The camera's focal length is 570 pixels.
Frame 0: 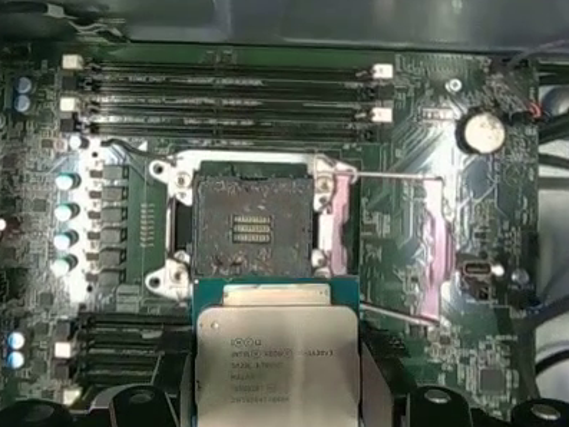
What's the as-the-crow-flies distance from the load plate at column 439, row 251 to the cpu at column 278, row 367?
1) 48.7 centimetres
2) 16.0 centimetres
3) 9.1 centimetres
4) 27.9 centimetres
2)
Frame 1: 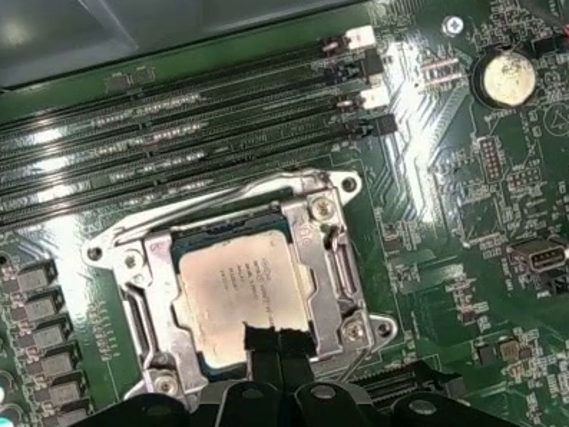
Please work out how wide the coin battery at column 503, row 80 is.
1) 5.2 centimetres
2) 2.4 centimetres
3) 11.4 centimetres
2)
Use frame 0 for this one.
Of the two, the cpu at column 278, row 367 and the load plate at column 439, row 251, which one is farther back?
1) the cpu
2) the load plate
2)
